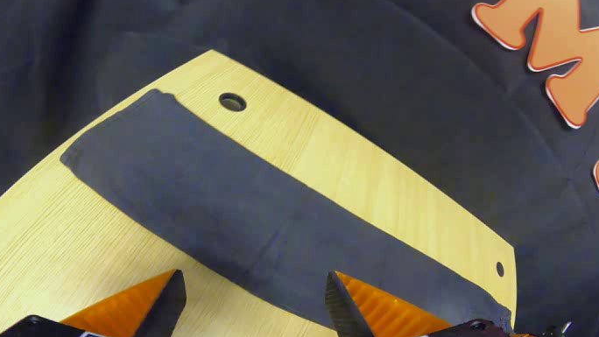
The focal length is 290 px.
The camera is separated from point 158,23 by 22.5in.
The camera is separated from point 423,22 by 16.2in.
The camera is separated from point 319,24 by 20.1in.
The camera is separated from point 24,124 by 18.6in.
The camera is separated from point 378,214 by 19.5in.
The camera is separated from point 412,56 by 18.7in.
